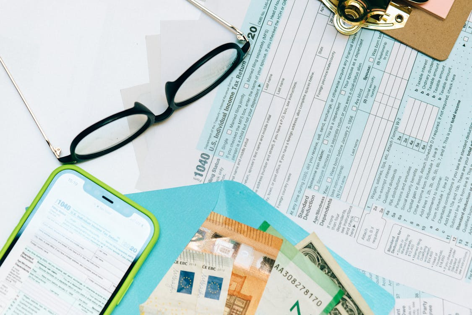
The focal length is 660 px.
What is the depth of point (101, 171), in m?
0.41
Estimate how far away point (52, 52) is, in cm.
41.8
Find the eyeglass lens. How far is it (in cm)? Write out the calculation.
Location: (110, 135)
Edge pixels: (75, 151), (147, 116)
Size in pixels = √((147 − 75)² + (151 − 116)²) = 80 px
Physical size ≈ 5.0 cm
Depth = focal length × physical size ÷ size in pixels = 660 × 5.0 ÷ 80 = 41.2 cm
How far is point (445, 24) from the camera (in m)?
0.42
